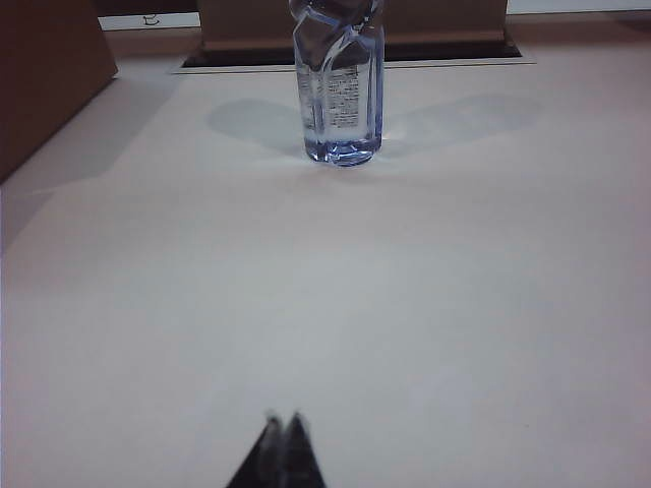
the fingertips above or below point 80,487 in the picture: above
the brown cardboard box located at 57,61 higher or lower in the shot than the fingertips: higher
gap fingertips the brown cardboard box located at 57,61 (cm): 44.9
